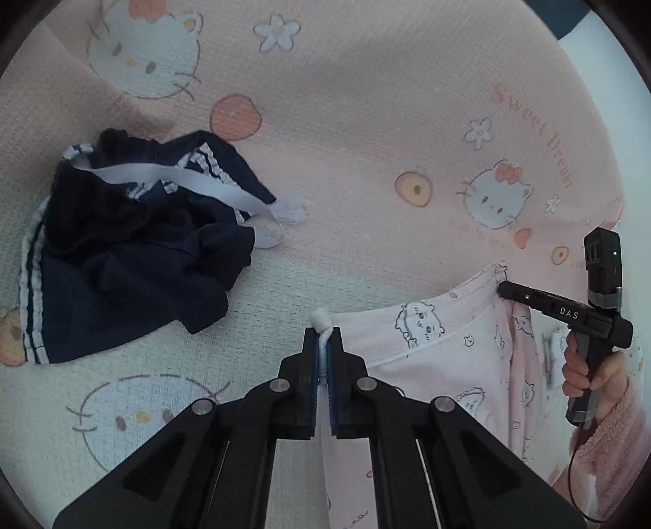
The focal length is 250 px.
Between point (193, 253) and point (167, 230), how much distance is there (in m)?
0.034

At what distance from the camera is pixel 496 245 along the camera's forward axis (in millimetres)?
378

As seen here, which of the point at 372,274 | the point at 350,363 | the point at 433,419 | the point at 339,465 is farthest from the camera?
the point at 372,274

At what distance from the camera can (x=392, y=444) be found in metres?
0.052

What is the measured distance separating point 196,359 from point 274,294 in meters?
0.087

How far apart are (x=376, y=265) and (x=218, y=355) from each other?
181 mm

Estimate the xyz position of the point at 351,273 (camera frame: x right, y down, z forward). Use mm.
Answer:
(31, 3, 250)

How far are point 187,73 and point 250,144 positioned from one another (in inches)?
4.59

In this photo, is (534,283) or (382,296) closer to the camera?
(382,296)

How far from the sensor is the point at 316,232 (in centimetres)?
25.8

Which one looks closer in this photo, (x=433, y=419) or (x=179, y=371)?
(x=433, y=419)

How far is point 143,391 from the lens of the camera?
138 millimetres

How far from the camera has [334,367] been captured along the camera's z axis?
0.092 meters

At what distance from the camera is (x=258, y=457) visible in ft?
0.159

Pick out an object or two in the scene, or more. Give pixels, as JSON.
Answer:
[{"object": "blanket", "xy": [366, 122]}]

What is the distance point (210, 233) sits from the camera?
0.183 meters

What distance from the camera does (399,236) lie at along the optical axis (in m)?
0.297

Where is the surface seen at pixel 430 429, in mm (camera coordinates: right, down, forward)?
(35, 50, 62)
